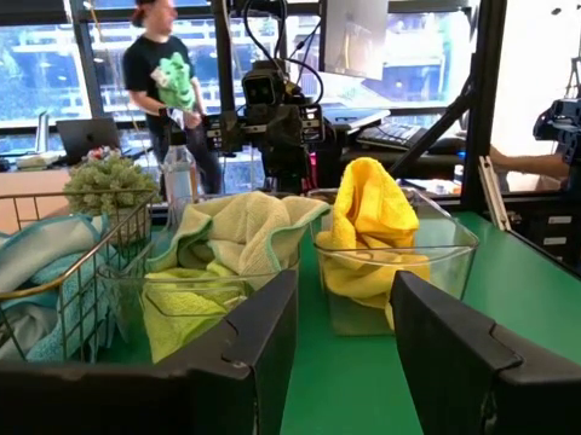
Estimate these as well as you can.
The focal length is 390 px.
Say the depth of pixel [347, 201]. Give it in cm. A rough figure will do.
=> 46
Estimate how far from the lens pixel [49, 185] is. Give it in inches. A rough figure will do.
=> 41
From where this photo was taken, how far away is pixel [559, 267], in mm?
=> 514
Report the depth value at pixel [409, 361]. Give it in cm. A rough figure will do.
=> 9
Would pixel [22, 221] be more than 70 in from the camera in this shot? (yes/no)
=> No
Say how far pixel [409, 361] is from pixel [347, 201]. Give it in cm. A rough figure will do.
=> 38
